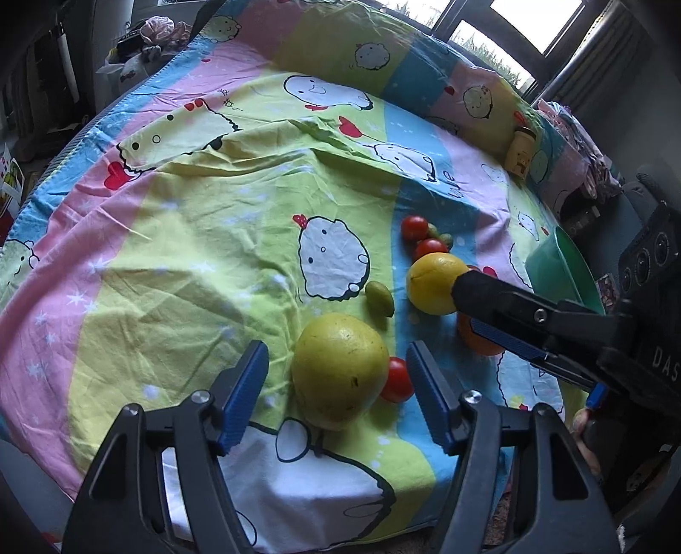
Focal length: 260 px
- Need the farther of the spot at (527, 315) and the spot at (225, 291) from the camera.
- the spot at (225, 291)
- If you measured straight from the spot at (459, 99) to the spot at (527, 315) with a ruler, what would you get? [mm]
- 592 millimetres
- If I'm looking through this camera, how far away is the spot at (170, 319)? [mm]
- 132 millimetres
